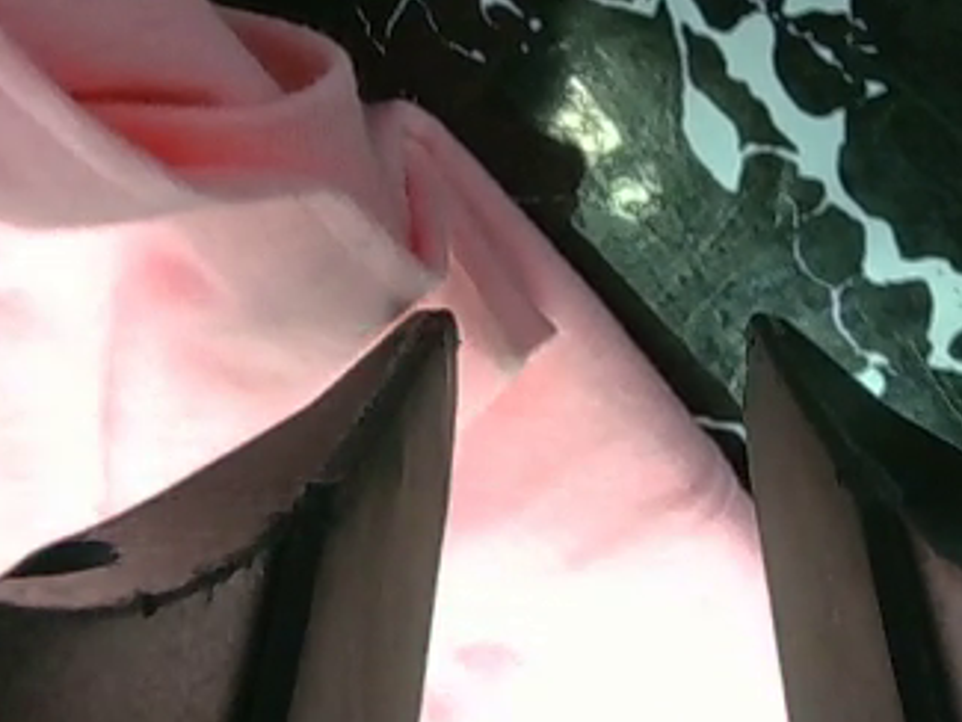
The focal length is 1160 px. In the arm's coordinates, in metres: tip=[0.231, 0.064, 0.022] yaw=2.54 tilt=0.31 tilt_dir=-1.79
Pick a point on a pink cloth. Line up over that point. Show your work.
Pink cloth: pixel (19, 223)
Going straight down, the gripper lands at: (605, 277)
Error right in the picture ≈ -0.045 m
Error up in the picture ≈ 0.042 m
Picture right, in the arm's axes = (cos(yaw), sin(yaw)) = (cos(2.54), sin(2.54)) = (-0.824, 0.566)
Picture up, in the arm's axes = (-sin(yaw), cos(yaw)) = (-0.566, -0.824)
Move = error right × picture right + error up × picture up = -0.045 × (-0.824, 0.566) + 0.042 × (-0.566, -0.824) = (0.013, -0.060) m
New position = tip + move = (0.231, 0.064) + (0.013, -0.060) = (0.244, 0.004) m
Length of the move = √(0.013² + (-0.060)²) = 0.061 m
Lined up before moving (within 0.02 m)? 0.061 ≥ 0.02, so no
